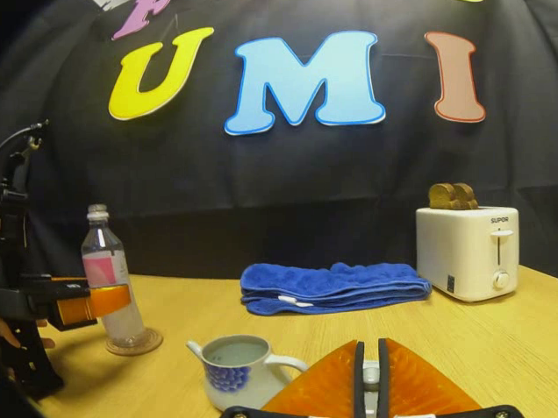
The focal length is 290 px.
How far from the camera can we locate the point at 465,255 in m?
0.335

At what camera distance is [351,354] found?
116 millimetres

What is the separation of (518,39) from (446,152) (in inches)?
21.05

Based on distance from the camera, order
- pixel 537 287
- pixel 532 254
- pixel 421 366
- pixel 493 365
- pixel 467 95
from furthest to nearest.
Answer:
pixel 467 95
pixel 532 254
pixel 537 287
pixel 493 365
pixel 421 366

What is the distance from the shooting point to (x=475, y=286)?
32.1 cm

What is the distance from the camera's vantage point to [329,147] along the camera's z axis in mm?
602

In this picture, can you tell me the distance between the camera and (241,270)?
0.649m

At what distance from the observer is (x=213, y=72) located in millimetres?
659

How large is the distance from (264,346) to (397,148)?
543 mm

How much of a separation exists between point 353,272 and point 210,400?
1.328 ft

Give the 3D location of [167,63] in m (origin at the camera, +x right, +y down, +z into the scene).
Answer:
(-0.348, -0.442, 0.641)

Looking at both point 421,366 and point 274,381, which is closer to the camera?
point 421,366

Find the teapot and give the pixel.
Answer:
[239, 372]

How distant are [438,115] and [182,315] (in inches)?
28.40

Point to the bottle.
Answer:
(105, 264)

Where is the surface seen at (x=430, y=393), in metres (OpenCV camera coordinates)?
(0.048, 0.077, 0.070)

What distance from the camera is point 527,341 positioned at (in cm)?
17.7

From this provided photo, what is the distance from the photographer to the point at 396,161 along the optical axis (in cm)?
57.7

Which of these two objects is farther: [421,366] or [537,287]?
[537,287]
